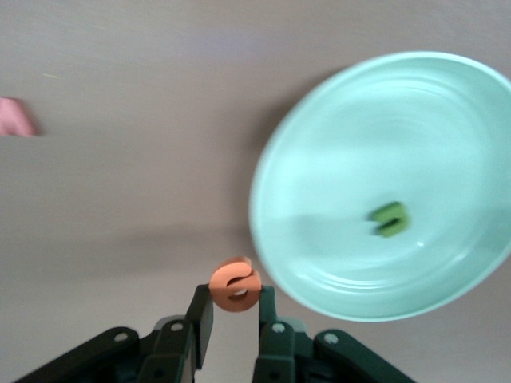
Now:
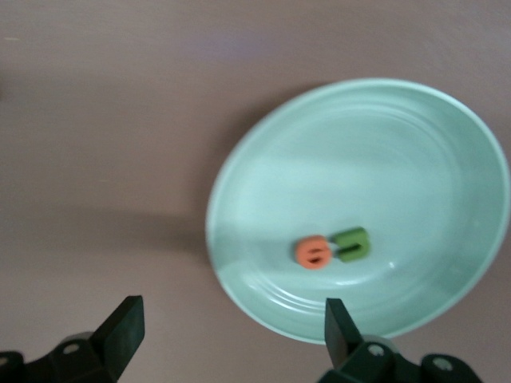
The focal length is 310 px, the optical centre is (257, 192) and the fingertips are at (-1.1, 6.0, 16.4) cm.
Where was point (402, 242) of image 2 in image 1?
[439, 210]
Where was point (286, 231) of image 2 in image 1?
[326, 217]
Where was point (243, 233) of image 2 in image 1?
[287, 225]
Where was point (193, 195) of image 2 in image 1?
[234, 195]
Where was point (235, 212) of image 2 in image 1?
[278, 205]
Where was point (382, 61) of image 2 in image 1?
[393, 37]
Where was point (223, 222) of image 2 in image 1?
[268, 216]
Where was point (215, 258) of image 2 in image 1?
[266, 253]
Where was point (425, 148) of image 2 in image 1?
[449, 114]
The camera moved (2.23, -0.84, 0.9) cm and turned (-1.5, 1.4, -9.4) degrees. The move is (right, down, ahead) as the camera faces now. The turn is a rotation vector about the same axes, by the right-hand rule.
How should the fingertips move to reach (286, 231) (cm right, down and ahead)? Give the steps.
In image 1: (326, 217)
Lens distortion: small
With the camera's turn undone = (326, 217) rotated by (1.5, -1.4, 9.4) degrees = (314, 219)
Disparity in x = 314 - 286 = 28 px
Pixels from centre = 314 - 257 = 57 px
Depth = (focal length × move right - pixels from centre × move ahead) / disparity = (310 × 2.23 - 57 × 0.9) / 28 = (691.3 - 51.3) / 28 = 640 / 28 = 22.9 cm
Right of the camera = (x - centre x) × depth / focal length = (286 - 257) × 22.9 / 310 = 2.1 cm
Down from the camera = (y - centre y) × depth / focal length = (231 - 192) × 22.9 / 310 = 2.9 cm
Offset = (right, down, depth) - fingertips = (2.1, 2.9, 22.9) - (-1.1, 6.0, 16.4) = (3.2, -3.1, 6.5) cm
If I closed now, would that point be between the fingertips? no
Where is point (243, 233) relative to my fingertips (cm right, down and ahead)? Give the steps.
In image 1: (287, 225)
Lens distortion: small
With the camera's turn undone = (287, 225) rotated by (1.5, -1.4, 9.4) degrees = (274, 221)
Disparity in x = 274 - 243 = 31 px
Pixels from centre = 274 - 257 = 17 px
Depth = (focal length × move right - pixels from centre × move ahead) / disparity = (310 × 2.23 - 17 × 0.9) / 31 = (691.3 - 15.3) / 31 = 676 / 31 = 21.8 cm
Right of the camera = (x - centre x) × depth / focal length = (243 - 257) × 21.8 / 310 = -1.0 cm
Down from the camera = (y - centre y) × depth / focal length = (233 - 192) × 21.8 / 310 = 2.9 cm
Offset = (right, down, depth) - fingertips = (-1.0, 2.9, 21.8) - (-1.1, 6.0, 16.4) = (0.1, -3.1, 5.4) cm
If I closed now, would that point be between the fingertips? no
